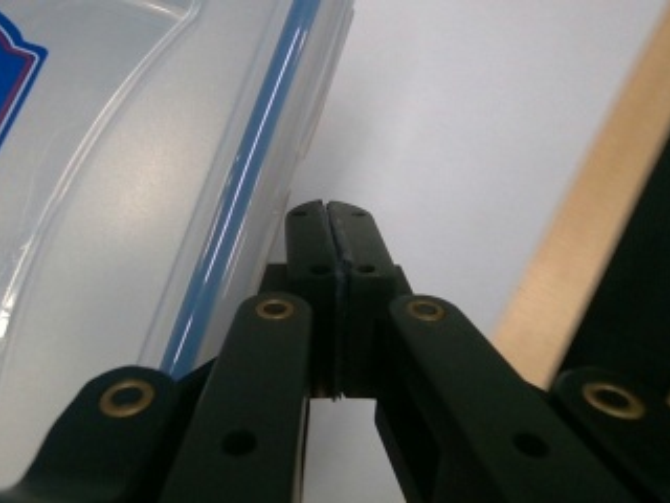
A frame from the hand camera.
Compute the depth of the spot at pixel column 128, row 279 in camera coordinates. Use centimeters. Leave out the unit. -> 12.6
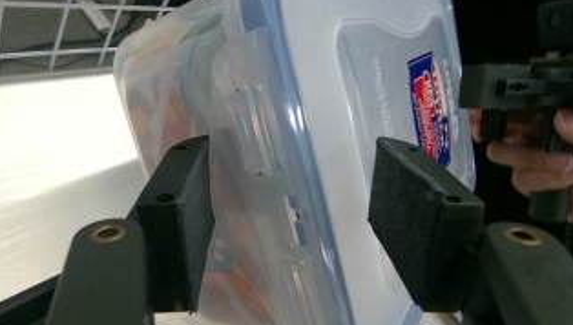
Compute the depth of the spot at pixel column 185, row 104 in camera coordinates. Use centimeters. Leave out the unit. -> 12.8
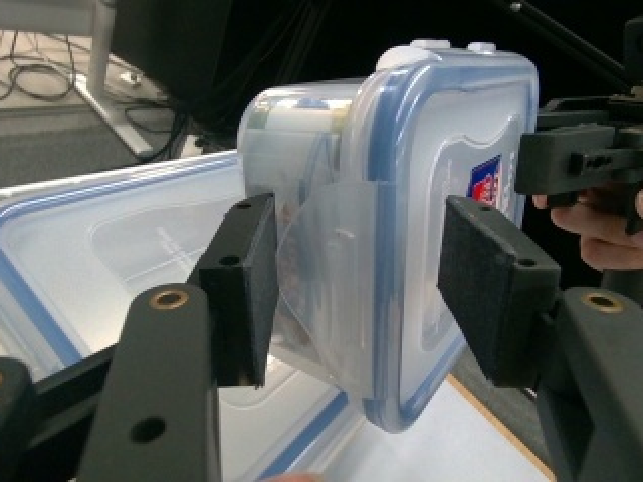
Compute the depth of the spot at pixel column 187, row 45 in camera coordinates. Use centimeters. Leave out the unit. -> 146.5
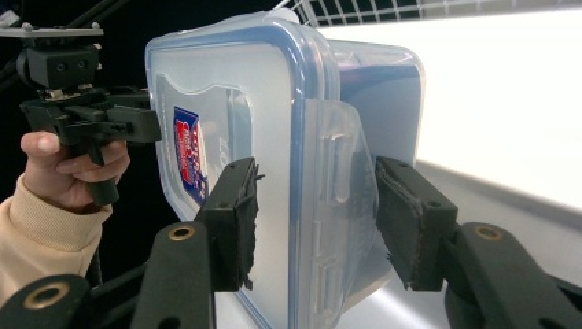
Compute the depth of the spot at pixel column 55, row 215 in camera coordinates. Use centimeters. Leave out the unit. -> 30.6
